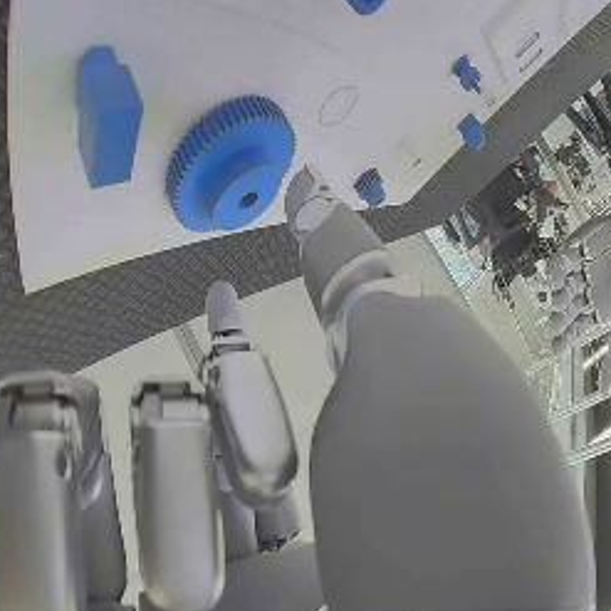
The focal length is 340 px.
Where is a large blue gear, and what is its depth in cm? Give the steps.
Pixel: (233, 164)
Endpoints: (178, 218), (283, 113)
Size in pixels = √((283 - 178)² + (218 - 113)²) = 148 px
Physical size ≈ 5.5 cm
Distance = focal length · physical size / size in pixels = 340 · 5.5 / 148 = 12.6 cm
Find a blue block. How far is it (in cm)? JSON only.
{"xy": [110, 102], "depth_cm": 6.1}
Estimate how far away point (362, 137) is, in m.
0.195
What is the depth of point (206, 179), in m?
0.121
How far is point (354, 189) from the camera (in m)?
0.254
